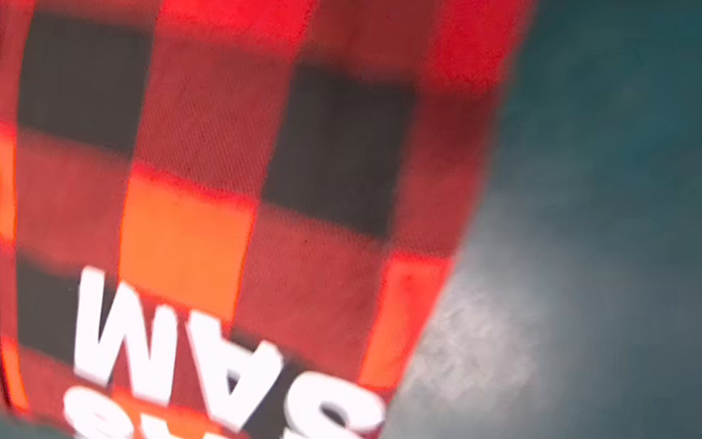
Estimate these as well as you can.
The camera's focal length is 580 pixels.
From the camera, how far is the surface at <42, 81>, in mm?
That's 156 millimetres.
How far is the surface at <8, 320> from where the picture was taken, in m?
The camera is 0.181 metres from the surface at <8, 320>.
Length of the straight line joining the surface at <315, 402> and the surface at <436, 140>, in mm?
I'd say 77 millimetres.
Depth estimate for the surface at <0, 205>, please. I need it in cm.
Roughly 16.9 centimetres.
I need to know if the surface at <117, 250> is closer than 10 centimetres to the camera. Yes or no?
No
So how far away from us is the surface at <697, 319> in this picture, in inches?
Close to 8.4 inches.
